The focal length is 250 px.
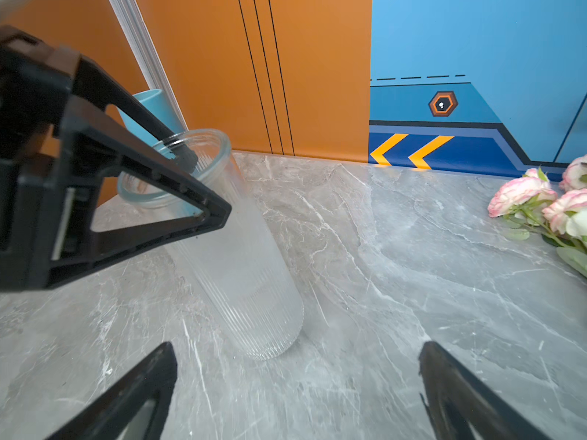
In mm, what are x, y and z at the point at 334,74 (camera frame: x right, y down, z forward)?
(86, -285, 505)

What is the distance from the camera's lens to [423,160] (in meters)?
0.523

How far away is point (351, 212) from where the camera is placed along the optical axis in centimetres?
43.9

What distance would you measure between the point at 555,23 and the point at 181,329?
0.644 metres

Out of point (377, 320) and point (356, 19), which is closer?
point (377, 320)

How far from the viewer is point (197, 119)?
774 mm

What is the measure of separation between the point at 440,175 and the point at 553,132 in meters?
0.174

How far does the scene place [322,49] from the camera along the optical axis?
0.489 m

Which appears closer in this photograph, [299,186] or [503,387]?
[503,387]

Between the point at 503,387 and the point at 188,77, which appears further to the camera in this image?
the point at 188,77

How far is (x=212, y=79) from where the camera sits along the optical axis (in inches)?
25.90

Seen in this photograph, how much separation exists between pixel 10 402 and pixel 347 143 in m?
0.656

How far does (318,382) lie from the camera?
0.257 meters

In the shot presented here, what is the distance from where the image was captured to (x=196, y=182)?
0.383ft

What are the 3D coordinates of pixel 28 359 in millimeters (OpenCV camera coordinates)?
(-349, 172, 336)

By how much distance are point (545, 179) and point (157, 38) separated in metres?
0.894

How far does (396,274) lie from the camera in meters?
0.331

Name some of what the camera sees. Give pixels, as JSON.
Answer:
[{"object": "ribbed glass vase", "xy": [244, 267]}]
